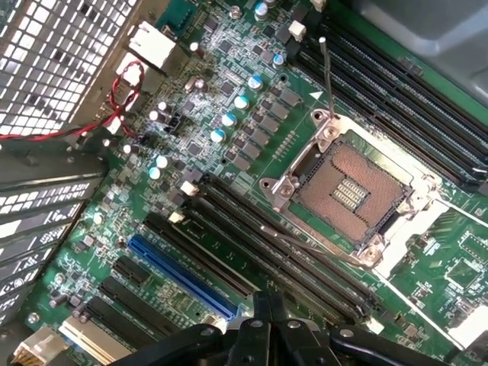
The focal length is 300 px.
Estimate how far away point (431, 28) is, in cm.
16.1
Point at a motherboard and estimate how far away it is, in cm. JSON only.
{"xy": [228, 91], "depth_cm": 20.0}
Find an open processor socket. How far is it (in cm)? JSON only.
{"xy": [352, 191], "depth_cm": 19.9}
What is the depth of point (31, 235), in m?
0.183
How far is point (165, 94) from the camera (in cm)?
20.5
